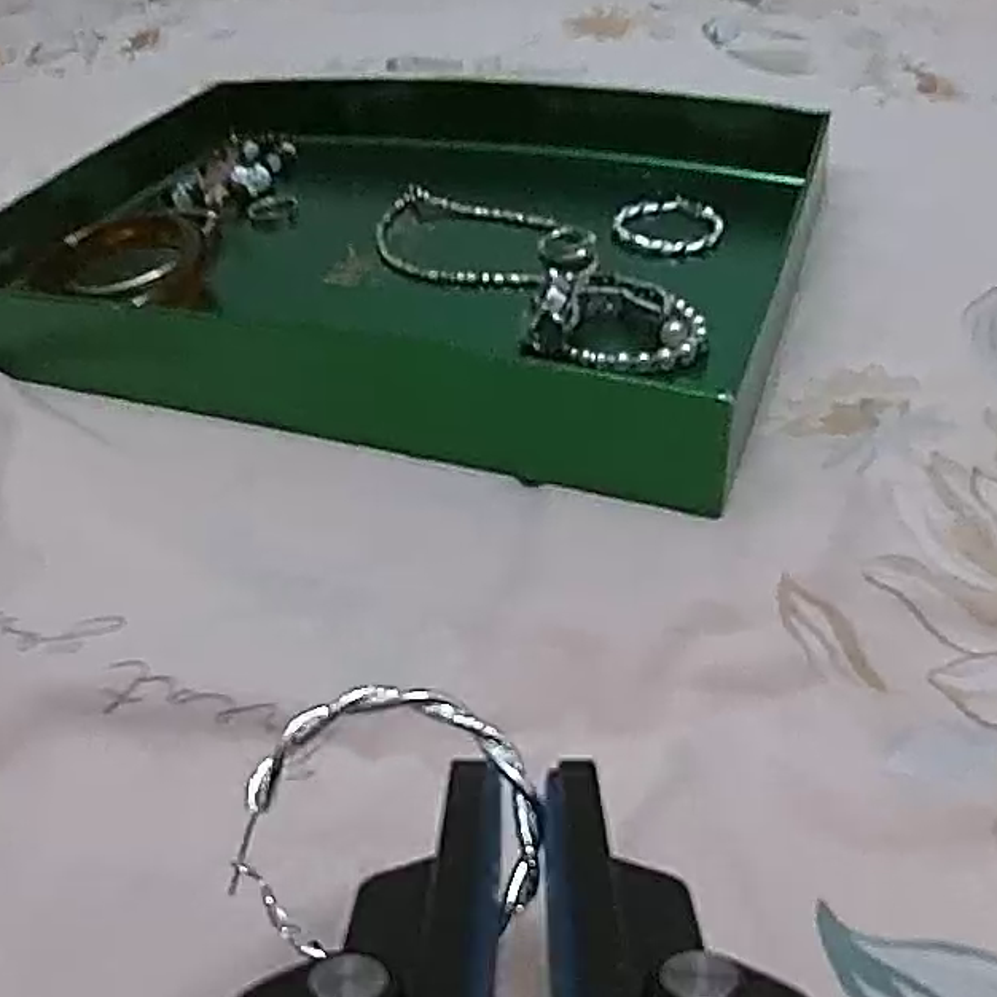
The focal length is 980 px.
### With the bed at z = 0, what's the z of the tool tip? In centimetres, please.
3.7 centimetres

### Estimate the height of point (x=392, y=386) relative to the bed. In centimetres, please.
1.7 centimetres

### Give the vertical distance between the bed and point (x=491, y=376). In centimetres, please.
2.5 centimetres

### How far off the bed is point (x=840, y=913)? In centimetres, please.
0.0 centimetres

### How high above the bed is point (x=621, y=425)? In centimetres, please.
1.8 centimetres

